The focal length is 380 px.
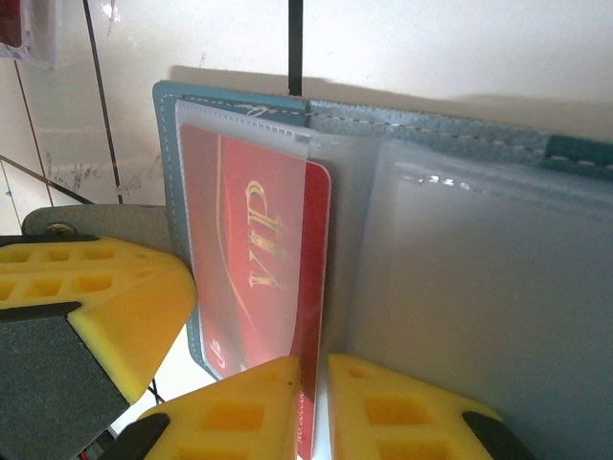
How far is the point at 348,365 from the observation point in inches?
3.19

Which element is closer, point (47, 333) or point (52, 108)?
point (47, 333)

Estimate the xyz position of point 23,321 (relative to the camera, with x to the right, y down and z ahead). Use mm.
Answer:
(-67, 21, 88)

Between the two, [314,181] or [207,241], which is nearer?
[314,181]

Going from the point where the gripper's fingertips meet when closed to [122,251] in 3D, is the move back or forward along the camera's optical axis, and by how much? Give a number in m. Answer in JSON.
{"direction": "forward", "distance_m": 0.033}

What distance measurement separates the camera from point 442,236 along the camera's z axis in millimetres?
60

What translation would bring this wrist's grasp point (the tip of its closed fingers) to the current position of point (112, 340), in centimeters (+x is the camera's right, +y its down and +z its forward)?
(-5.4, -0.6, 0.7)

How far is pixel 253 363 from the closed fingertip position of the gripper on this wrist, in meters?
0.025

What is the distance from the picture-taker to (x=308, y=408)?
0.095 m

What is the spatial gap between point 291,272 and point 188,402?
0.033m

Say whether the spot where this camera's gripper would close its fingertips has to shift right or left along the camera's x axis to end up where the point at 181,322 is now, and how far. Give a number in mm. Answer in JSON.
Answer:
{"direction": "left", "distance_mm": 42}

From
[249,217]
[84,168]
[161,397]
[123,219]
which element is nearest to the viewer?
[249,217]

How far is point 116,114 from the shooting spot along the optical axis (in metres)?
0.140

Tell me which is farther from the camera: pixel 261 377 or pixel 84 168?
pixel 84 168

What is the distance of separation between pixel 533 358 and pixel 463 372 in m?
0.013

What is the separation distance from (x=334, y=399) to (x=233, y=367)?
5.7 centimetres

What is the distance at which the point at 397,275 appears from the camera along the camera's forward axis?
0.224ft

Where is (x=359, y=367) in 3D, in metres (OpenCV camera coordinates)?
(0.011, 0.028, 0.080)

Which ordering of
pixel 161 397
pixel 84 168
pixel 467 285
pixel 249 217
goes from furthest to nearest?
pixel 161 397
pixel 84 168
pixel 249 217
pixel 467 285

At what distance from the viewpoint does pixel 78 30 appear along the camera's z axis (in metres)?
0.141

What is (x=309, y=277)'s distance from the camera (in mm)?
82

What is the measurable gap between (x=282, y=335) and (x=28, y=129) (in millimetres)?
215

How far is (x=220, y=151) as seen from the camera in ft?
0.299

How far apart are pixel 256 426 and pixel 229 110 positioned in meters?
0.066

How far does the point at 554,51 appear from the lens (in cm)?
5.1

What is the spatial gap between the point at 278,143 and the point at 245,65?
0.086 feet

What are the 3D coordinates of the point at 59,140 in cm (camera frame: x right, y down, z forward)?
(-12.3, -4.7, 18.7)
